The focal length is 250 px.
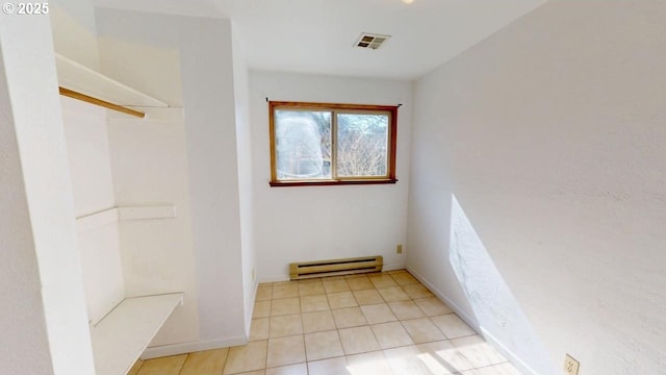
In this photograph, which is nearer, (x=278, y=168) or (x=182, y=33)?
(x=182, y=33)

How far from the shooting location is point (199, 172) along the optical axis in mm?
1646

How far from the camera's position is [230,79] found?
1.62m

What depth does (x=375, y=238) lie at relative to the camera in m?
2.93

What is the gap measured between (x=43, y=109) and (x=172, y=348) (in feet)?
6.08

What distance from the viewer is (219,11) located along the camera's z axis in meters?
1.51

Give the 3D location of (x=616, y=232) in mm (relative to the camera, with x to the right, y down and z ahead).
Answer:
(1286, 205, 1125)

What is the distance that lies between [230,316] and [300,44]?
6.90 feet

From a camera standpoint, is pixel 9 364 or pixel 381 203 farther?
pixel 381 203

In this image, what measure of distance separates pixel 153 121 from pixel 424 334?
245 centimetres

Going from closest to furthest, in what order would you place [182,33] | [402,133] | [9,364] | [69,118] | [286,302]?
[9,364], [69,118], [182,33], [286,302], [402,133]

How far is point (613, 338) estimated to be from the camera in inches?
45.2

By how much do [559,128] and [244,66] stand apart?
7.39ft

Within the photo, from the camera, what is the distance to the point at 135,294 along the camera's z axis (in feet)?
5.39

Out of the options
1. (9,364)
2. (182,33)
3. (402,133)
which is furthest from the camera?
(402,133)

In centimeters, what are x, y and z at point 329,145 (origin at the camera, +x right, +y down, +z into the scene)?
(-4, -47, 276)

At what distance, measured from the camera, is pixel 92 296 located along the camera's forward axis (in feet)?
4.46

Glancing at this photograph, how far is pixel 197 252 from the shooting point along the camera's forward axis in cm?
169

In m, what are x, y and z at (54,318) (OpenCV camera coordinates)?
(-0.52, 0.25, 0.47)

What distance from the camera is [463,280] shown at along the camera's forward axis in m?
2.08

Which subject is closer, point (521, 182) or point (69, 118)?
point (69, 118)

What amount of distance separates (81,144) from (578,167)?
2611 millimetres

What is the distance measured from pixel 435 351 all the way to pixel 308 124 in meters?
2.30
